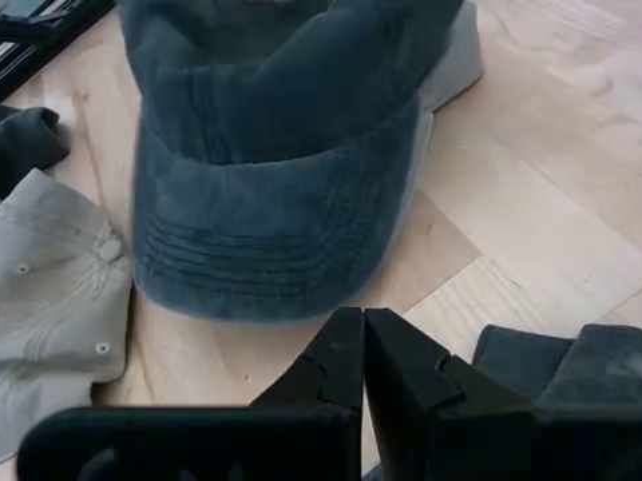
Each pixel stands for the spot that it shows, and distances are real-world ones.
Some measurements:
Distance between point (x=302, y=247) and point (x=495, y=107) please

140 mm.

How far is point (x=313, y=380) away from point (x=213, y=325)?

201 mm.

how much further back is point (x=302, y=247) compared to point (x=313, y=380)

129 mm.

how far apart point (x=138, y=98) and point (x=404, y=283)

335 mm.

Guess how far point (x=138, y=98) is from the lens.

417 mm.

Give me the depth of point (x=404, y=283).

218 mm.

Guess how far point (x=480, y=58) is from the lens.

252 mm.

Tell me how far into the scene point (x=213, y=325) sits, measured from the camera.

255 mm.

